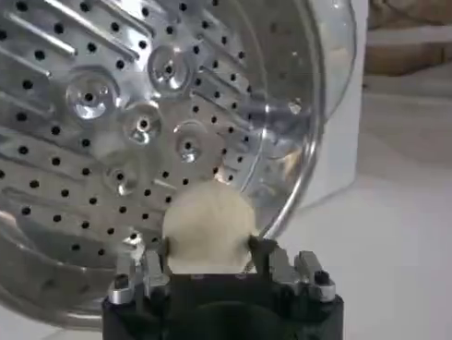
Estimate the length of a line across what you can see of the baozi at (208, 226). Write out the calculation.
True size ≈ 6.5 cm
Edge pixels: (162, 227), (255, 225)
Size in the image = √((255 - 162)² + (227 - 225)²) = 93 px
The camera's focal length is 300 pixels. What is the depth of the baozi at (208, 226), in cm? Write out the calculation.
Distance from the camera = focal length × true size / size in the image = 300 × 6.5 / 93 = 21.0 cm
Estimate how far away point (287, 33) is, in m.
0.259
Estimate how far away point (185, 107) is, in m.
0.277
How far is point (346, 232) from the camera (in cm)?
58.0
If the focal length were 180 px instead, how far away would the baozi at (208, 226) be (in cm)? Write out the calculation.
Distance from the camera = focal length × true size / size in the image = 180 × 6.5 / 93 = 12.6 cm
